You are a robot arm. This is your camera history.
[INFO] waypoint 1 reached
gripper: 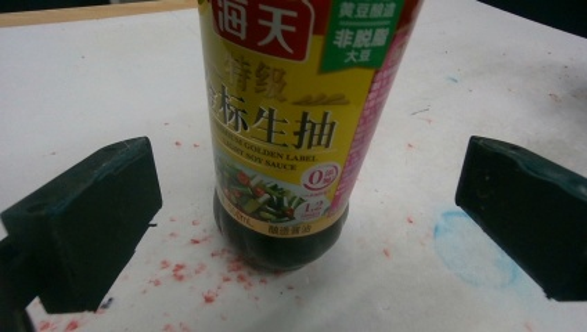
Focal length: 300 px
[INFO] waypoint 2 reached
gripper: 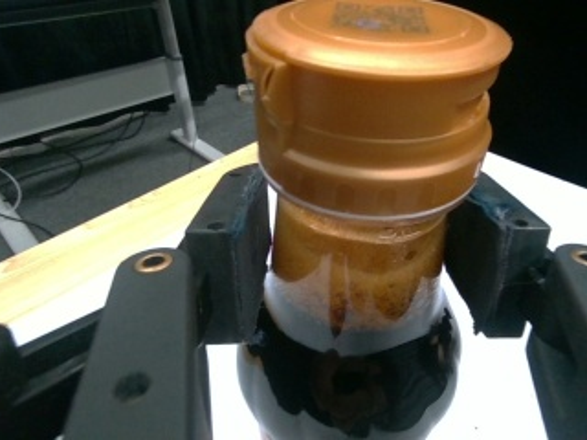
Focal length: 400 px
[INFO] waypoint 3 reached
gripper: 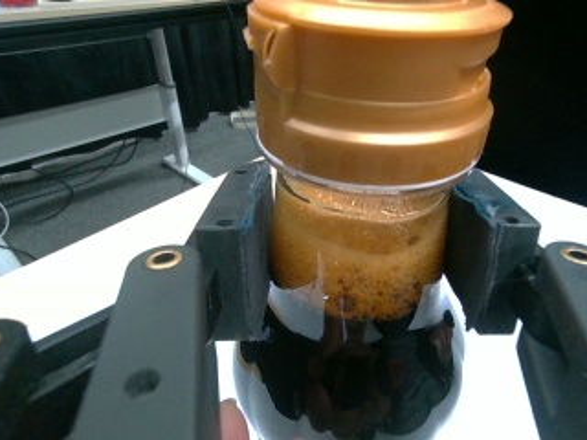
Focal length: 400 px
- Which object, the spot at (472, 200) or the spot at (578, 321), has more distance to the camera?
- the spot at (472, 200)
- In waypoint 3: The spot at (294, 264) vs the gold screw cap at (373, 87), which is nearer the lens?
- the gold screw cap at (373, 87)
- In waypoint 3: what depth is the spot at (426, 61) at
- approx. 6.1 cm
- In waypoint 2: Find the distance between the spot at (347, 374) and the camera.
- approx. 8.6 cm
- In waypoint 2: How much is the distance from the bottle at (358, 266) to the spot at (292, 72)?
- approx. 3.8 cm
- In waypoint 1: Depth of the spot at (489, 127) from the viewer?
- approx. 28.1 cm
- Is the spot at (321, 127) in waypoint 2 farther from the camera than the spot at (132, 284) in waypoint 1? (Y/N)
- N
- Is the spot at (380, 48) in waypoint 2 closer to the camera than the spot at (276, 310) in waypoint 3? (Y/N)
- Y
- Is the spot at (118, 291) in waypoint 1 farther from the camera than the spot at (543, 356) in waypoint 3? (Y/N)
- Y
